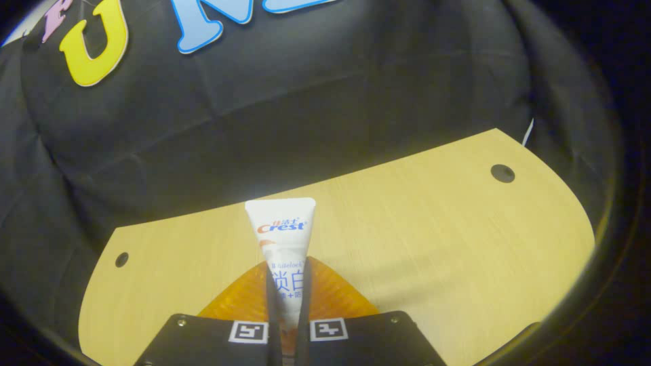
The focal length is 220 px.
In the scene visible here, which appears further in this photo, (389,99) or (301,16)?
(389,99)

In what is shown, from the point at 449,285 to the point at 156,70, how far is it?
26.72 inches

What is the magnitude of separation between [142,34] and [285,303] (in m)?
0.595

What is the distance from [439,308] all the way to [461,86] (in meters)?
0.528

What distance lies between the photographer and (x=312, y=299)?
0.098 metres

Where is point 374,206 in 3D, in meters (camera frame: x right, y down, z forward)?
(0.085, 0.045, 0.366)

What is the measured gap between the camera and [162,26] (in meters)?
0.238

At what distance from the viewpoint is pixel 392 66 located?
373 mm

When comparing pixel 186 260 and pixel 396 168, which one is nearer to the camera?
pixel 186 260

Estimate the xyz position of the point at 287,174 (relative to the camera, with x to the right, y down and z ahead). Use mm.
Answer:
(-89, -22, 504)

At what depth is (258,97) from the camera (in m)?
0.384

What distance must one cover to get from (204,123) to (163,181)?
0.812ft

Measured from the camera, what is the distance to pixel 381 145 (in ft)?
1.596

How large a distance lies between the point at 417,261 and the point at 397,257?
0.030m

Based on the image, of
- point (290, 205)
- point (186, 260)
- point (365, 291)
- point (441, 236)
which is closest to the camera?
point (290, 205)

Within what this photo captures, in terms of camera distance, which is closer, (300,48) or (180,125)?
(300,48)

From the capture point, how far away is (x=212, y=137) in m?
0.426

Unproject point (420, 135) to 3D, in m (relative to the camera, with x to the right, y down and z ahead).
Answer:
(0.237, -0.125, 0.486)

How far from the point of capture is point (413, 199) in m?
0.357

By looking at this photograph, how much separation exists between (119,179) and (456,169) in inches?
35.78

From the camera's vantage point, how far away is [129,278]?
27.5 centimetres

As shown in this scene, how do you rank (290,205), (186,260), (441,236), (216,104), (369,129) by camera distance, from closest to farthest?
(290,205)
(441,236)
(186,260)
(216,104)
(369,129)

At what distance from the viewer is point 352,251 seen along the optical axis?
0.996ft
